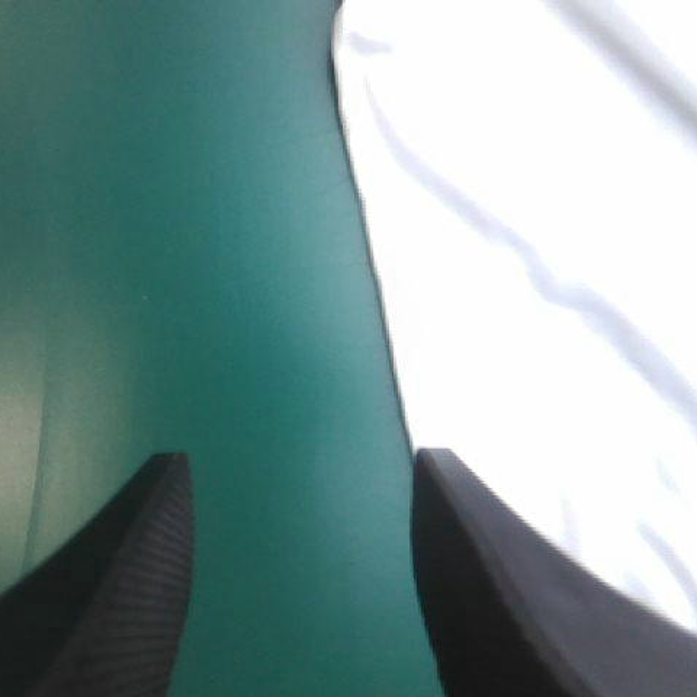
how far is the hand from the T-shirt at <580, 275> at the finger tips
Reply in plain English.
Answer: 0.21 m, roughly.
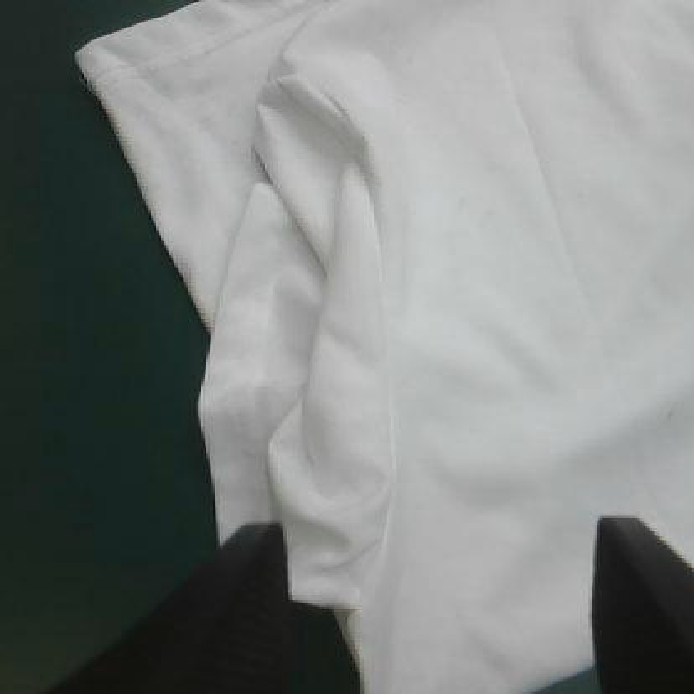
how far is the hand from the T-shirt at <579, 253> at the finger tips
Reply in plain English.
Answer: 0.25 m, roughly.
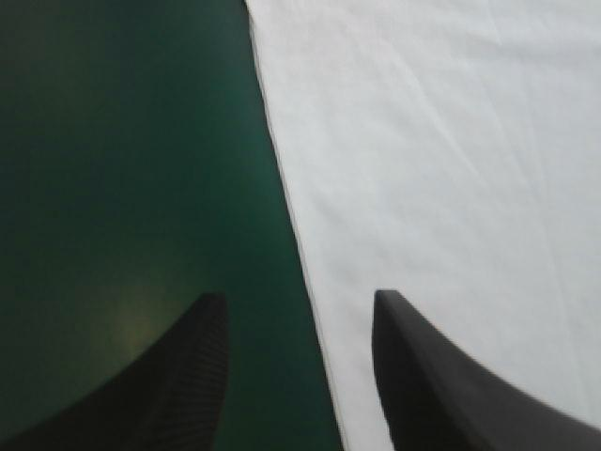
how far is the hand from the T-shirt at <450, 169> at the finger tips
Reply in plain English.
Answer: 0.16 m, roughly.
